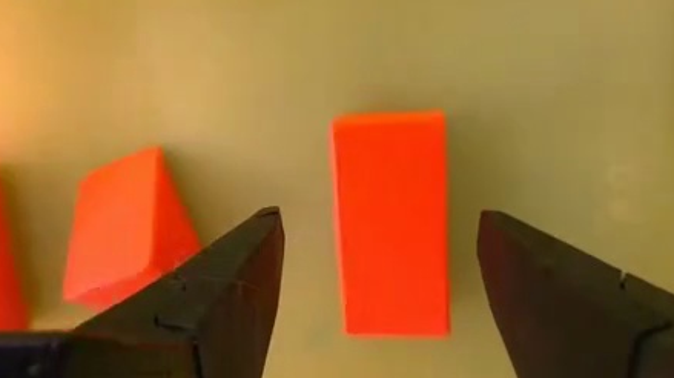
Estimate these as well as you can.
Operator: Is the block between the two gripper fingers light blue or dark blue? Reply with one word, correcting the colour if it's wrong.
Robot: Red
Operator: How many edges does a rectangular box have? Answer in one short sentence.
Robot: A rectangular box has twelve edges.
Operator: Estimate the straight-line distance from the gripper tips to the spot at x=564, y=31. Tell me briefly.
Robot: About 7.0 centimetres straight-line.
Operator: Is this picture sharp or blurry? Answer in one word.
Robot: Blurry
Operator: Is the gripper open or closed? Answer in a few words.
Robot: It is open.
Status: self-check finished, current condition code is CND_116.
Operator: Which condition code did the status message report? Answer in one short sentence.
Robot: The reported condition code is CND_116.
